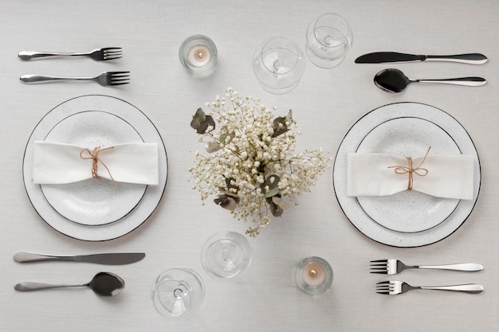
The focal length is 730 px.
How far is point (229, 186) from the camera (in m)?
1.188
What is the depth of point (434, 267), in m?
1.330
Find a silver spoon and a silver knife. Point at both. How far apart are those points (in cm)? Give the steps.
Silver spoon: pixel (402, 80), depth ≈ 133.2 cm
Silver knife: pixel (82, 258), depth ≈ 133.2 cm
Gap across the image ≈ 66.7 cm
Depth gap = 133.2 − 133.2 = 0.0 cm
Straight-line distance = √(gap across the image² + depth gap²) = √(66.7² + 0.0²) = 66.7 cm
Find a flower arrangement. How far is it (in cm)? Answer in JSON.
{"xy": [251, 159], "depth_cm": 117.6}
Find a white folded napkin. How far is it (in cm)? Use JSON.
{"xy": [399, 173], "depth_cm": 131.8}
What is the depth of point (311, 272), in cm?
131.2
